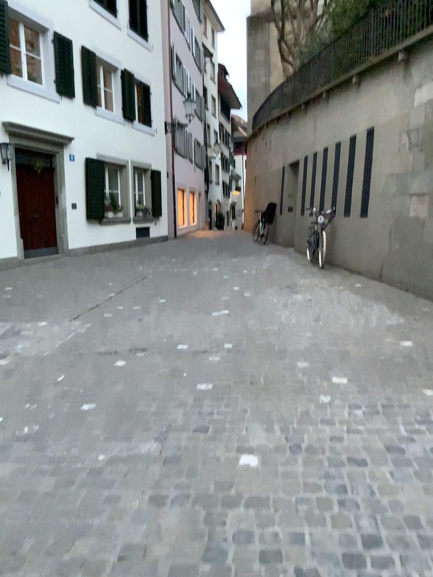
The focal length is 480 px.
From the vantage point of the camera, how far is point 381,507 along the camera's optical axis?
6.69ft

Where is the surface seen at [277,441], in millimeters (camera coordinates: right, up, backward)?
(340, -879, -2639)

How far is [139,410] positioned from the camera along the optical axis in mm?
3133

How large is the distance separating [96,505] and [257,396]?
4.71 ft

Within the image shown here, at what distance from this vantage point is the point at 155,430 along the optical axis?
2828mm

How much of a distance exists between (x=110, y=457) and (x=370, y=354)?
249 cm

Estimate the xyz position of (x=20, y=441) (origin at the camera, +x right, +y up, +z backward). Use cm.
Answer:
(-113, -93, -279)

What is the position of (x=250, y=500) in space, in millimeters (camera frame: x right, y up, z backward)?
(154, -964, -2117)

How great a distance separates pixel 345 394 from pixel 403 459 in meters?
0.88

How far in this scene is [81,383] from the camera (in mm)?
3711

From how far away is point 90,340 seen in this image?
16.1 feet

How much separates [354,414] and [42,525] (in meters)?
1.85

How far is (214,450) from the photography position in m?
2.56

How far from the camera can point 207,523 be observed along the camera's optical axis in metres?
1.97

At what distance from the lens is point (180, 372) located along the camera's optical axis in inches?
152

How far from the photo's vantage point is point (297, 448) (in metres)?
2.56
